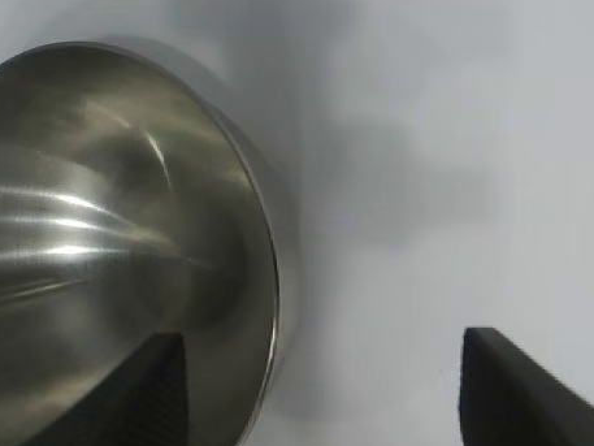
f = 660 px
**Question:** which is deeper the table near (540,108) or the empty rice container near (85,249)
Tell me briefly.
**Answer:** The empty rice container is further.

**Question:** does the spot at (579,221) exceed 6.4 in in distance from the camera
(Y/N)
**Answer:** Y

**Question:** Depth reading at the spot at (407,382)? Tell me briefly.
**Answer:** Looks like 11.9 in.

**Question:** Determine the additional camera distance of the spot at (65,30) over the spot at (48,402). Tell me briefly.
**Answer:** It's 2.3 in deeper.

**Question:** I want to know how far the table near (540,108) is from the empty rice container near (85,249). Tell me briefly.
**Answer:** The distance is about 9.1 in.

